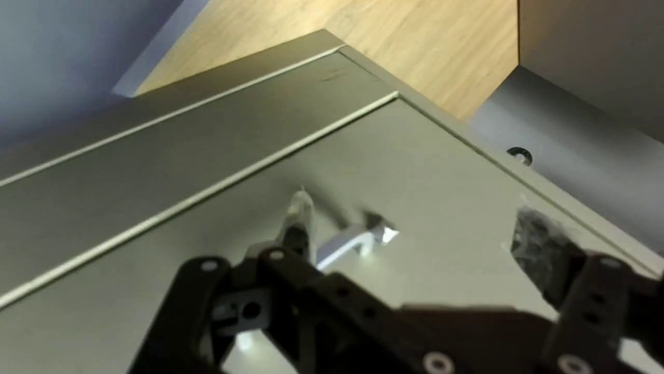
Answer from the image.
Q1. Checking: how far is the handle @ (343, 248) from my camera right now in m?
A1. 0.209

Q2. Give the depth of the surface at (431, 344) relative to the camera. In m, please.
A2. 0.073

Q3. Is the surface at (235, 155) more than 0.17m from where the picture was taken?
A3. Yes

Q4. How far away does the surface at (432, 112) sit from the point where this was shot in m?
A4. 0.344

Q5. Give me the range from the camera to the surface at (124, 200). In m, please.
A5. 0.254

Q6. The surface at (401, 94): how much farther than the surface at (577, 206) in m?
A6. 0.074

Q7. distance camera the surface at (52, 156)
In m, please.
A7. 0.273

